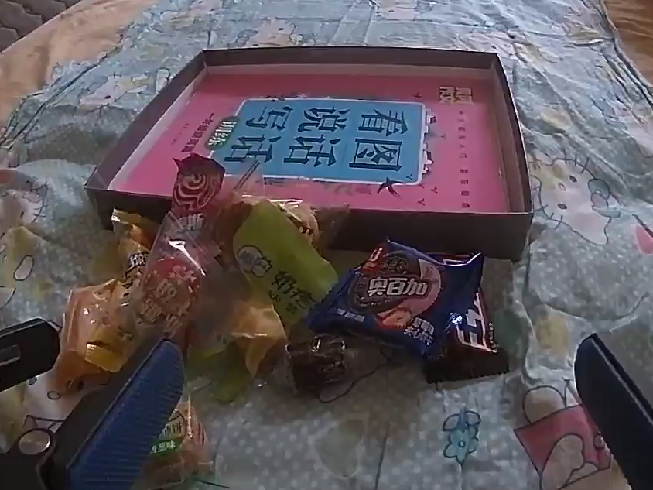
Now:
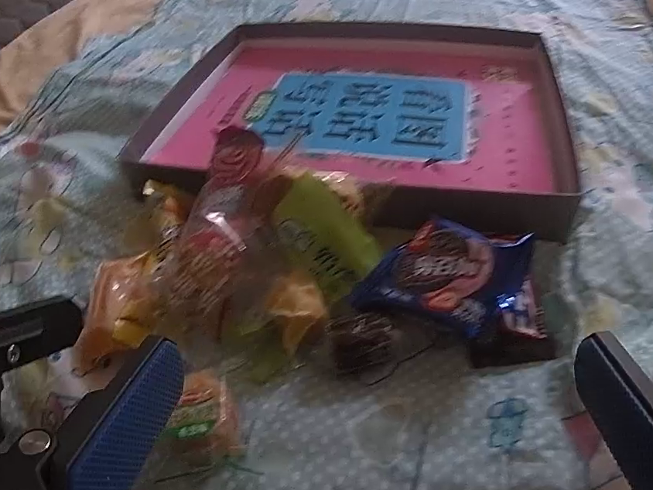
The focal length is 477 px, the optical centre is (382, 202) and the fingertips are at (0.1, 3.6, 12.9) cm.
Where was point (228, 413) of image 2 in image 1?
[195, 430]
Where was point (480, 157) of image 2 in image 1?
[434, 178]
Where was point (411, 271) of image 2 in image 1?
[365, 292]
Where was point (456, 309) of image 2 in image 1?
[408, 327]
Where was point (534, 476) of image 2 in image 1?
[488, 485]
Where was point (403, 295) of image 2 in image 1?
[357, 315]
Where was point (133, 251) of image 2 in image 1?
[102, 277]
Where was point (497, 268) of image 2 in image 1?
[446, 287]
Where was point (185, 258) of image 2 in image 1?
[150, 284]
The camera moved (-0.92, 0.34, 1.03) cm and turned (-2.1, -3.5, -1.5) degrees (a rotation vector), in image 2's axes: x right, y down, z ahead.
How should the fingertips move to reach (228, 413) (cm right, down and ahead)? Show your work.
Same point in image 1: (195, 430)
Lens distortion: too large to triangulate
Depth by eye ≈ 17.8 cm
Right of the camera ≈ -6.4 cm
Down from the camera ≈ 8.8 cm
Offset = (right, down, depth) - fingertips = (-6.4, 8.8, 17.8) - (0.1, 3.6, 12.9) = (-6.5, 5.2, 4.9) cm
If I closed now, would that point be between the fingertips? no
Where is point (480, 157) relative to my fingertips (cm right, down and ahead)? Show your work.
Same point in image 1: (434, 178)
Lens distortion: too large to triangulate
Depth by eye ≈ 32.0 cm
Right of the camera = (x - centre x) * depth / focal length = (480 - 382) * 32.0 / 477 = 6.6 cm
Down from the camera = (y - centre y) * depth / focal length = (157 - 202) * 32.0 / 477 = -3.0 cm
Offset = (right, down, depth) - fingertips = (6.6, -3.0, 32.0) - (0.1, 3.6, 12.9) = (6.5, -6.6, 19.1) cm
If I closed now, would that point be between the fingertips? no
